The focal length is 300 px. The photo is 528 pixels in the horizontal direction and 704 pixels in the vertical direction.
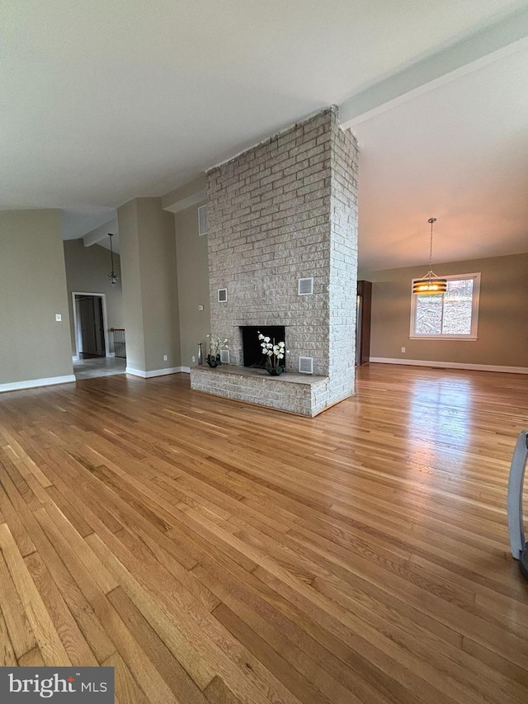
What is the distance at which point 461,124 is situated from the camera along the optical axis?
3.42 metres

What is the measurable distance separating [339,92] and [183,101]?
64.6 inches

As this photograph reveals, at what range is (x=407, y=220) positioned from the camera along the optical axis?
557 centimetres

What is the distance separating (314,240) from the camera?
3.62 meters

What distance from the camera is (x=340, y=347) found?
154 inches

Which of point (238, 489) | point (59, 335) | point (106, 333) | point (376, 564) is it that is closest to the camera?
point (376, 564)

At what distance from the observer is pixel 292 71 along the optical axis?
277 cm

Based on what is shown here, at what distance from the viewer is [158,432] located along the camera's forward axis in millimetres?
3096

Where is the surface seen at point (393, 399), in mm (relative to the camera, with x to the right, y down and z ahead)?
(1873, 678, 4273)

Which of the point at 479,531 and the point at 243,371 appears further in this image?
the point at 243,371

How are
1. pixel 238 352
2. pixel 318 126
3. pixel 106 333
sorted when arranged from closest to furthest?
pixel 318 126
pixel 238 352
pixel 106 333

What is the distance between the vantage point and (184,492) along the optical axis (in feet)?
6.57

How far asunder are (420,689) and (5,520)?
86.0 inches

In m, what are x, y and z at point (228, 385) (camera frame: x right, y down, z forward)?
(-0.52, 0.48, 4.30)

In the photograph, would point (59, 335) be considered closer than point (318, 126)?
No

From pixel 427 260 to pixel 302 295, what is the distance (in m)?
4.83

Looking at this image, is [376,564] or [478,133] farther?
[478,133]

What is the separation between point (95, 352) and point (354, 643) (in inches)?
442

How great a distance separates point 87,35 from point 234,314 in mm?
3152

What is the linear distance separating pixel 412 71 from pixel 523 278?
203 inches

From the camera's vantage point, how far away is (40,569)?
1.39 m

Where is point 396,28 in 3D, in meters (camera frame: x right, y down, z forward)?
(1.08, -2.65, 2.43)

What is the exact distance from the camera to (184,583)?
50.9 inches
